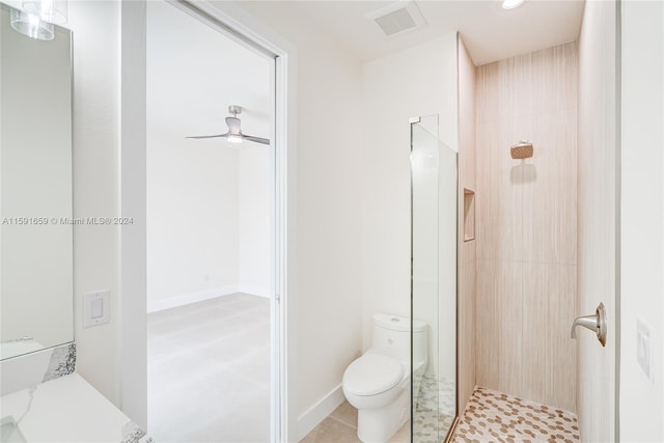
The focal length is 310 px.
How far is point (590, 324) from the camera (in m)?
1.021
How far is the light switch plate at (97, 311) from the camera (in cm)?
104.5
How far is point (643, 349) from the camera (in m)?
0.597
